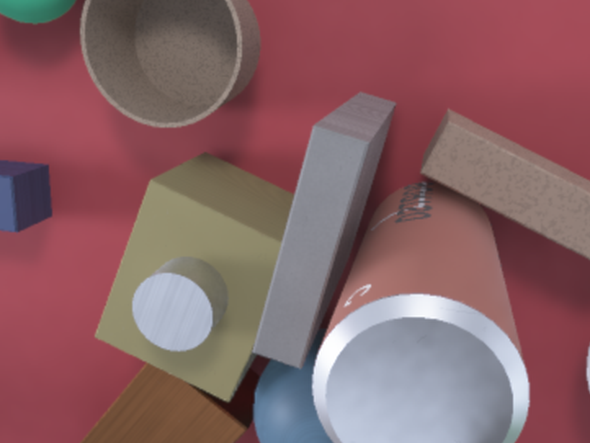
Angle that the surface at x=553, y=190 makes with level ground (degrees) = 0
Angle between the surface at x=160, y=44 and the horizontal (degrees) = 0
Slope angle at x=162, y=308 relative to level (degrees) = 0
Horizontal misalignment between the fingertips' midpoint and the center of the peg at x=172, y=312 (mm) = 69
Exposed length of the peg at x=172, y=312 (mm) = 18
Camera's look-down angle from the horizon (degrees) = 70
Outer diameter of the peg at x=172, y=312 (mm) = 29
